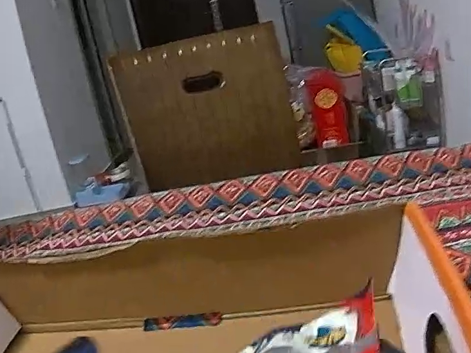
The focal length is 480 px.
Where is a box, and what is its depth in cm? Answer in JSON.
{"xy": [207, 111], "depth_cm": 106.1}
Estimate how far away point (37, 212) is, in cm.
283.7
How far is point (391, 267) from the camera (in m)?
0.298
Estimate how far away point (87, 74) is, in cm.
328.5
